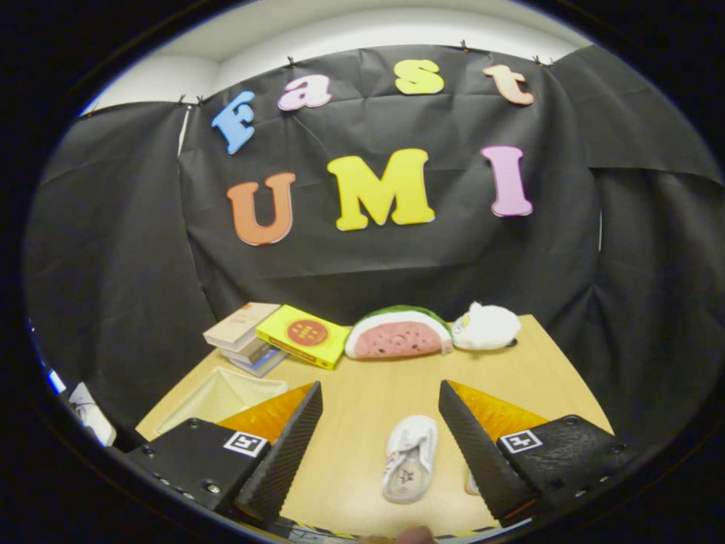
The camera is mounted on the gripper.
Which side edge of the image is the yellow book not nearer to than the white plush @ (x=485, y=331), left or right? right
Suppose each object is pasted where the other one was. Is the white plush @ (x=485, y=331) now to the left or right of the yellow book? left
